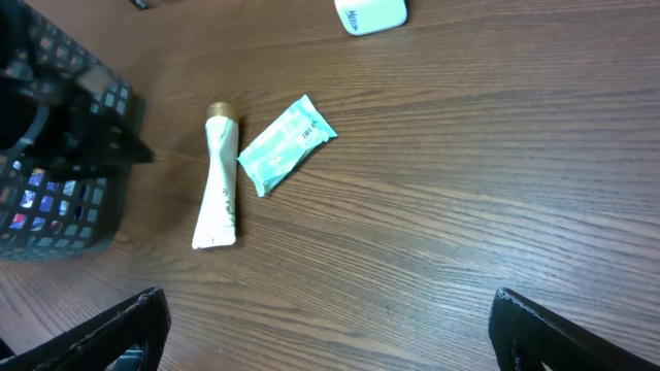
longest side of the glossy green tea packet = 12.4 centimeters.
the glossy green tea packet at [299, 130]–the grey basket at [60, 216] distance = 41.4 centimeters.
